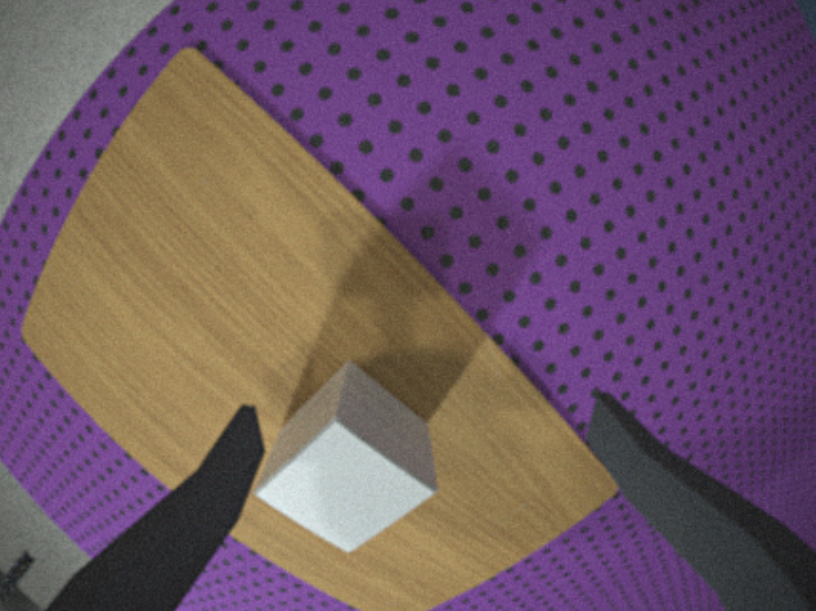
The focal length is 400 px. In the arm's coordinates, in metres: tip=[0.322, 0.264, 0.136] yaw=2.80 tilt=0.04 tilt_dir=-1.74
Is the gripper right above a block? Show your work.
Block: pixel (350, 462)
Where the gripper would land: (414, 326)
Gap right in the picture ≈ -0.026 m
Gap up in the picture ≈ -0.035 m
Picture right, in the arm's axes = (cos(yaw), sin(yaw)) = (cos(2.80), sin(2.80)) = (-0.942, 0.335)
Picture up, in the arm's axes = (-sin(yaw), cos(yaw)) = (-0.335, -0.942)
Move = gap right × picture right + gap up × picture up = -0.026 × (-0.942, 0.335) + (-0.035) × (-0.335, -0.942) = (0.036, 0.024) m
New position = tip + move = (0.322, 0.264) + (0.036, 0.024) = (0.358, 0.288) m
Length of the move = √(0.036² + 0.024²) = 0.043 m
Lined up (within 0.02 m)? 0.043 ≥ 0.02, so no
